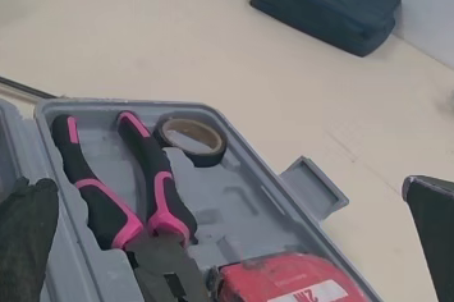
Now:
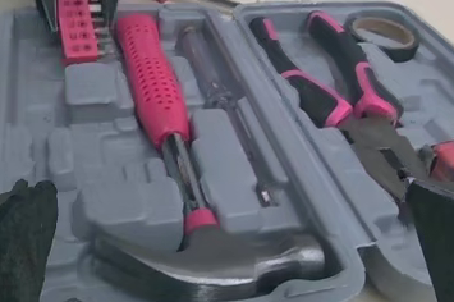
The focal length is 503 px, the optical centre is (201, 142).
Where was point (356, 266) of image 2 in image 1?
out of view
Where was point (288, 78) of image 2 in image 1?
[81, 189]
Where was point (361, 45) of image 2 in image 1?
[166, 150]
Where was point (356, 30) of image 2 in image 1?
[165, 132]
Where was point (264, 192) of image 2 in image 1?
out of view
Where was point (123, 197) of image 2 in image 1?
out of view
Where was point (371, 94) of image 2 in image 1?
[164, 210]
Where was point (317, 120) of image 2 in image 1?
[104, 240]
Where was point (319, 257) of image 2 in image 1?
out of view
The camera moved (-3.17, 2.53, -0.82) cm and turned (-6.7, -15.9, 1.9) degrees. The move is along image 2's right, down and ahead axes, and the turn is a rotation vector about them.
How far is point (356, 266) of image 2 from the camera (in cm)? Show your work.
Match in image 1: out of view, so can't triangulate
Depth by eye ≈ 15.7 cm
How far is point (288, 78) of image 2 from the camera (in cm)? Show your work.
Match in image 1: (81, 189)
Lens distortion: small
With the camera's turn undone = (81, 189) rotated by (6.7, 15.9, -1.9) degrees = (224, 131)
Parallax in x = 224 − 288 = -64 px
Pixels from centre = 224 − 201 = 23 px
Depth = (focal length × move right − pixels from centre × move ahead) ÷ parallax = (503 × (-3.17) − 23 × (-0.82)) ÷ (-64) = (-1594.51 − (-18.86)) ÷ (-64) = -1575.65 ÷ (-64) = 24.6 cm
